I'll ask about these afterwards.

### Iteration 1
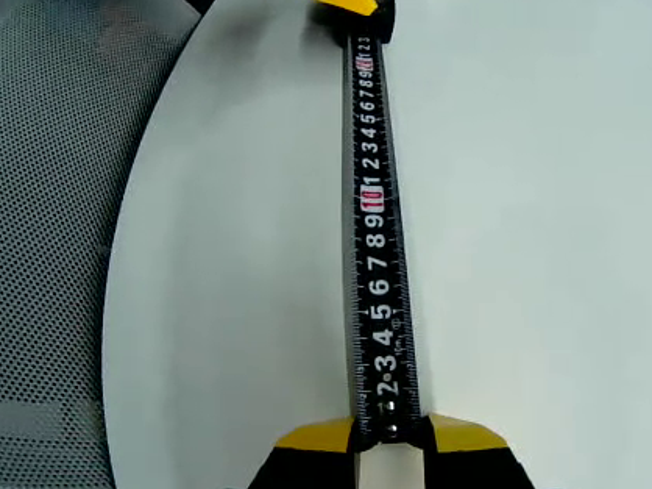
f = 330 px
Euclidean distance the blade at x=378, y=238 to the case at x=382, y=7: 16.0cm.

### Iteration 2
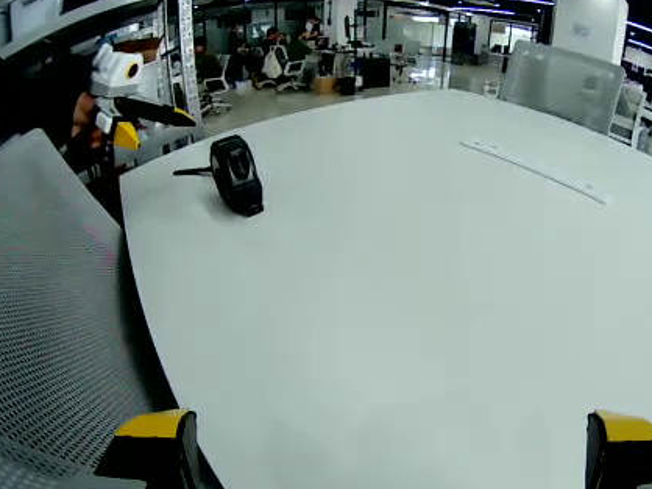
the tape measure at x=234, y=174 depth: 39.2cm.
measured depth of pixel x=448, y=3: 491.6cm.
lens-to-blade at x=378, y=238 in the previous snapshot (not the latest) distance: 13.0cm.
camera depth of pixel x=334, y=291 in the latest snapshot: 28.5cm.
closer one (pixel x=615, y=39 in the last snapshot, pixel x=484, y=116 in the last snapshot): Pixel x=484, y=116 in the last snapshot.
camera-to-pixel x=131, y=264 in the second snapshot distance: 35.0cm.
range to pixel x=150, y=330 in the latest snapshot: 26.4cm.
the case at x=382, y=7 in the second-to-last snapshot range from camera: 17.4cm.
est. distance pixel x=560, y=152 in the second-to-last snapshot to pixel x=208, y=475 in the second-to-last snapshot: 25.2cm.
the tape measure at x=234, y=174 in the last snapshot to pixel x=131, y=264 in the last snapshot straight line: 16.8cm.
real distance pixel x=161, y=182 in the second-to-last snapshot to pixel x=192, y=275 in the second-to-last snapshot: 7.3cm.
